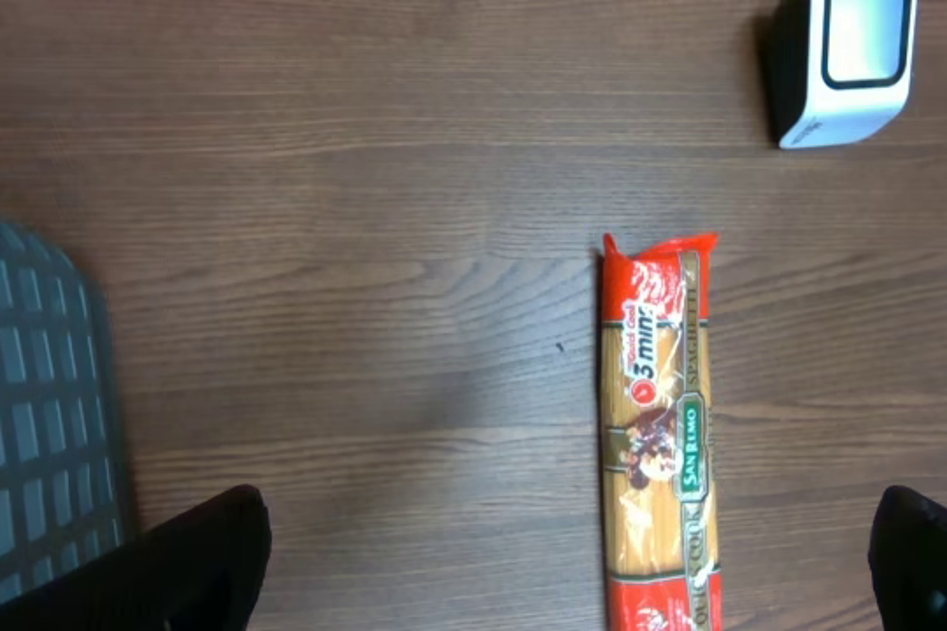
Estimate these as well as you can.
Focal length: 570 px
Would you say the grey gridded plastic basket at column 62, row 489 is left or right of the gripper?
Left.

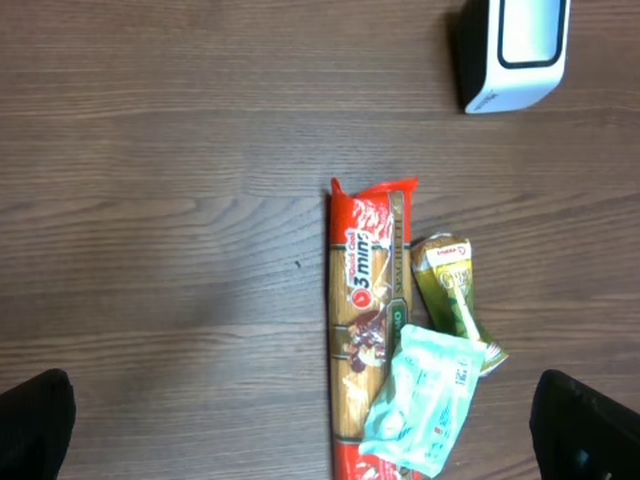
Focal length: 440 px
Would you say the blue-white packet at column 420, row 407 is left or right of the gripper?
Right.

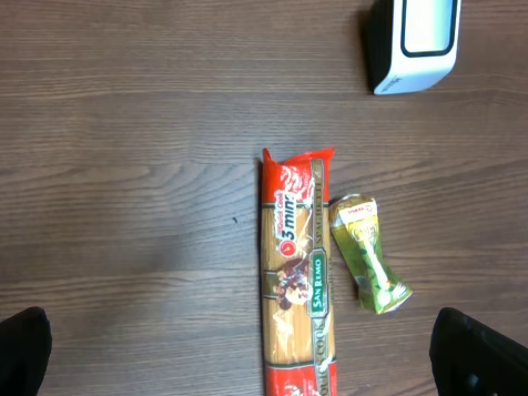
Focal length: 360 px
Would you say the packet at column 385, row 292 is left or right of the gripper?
Right.

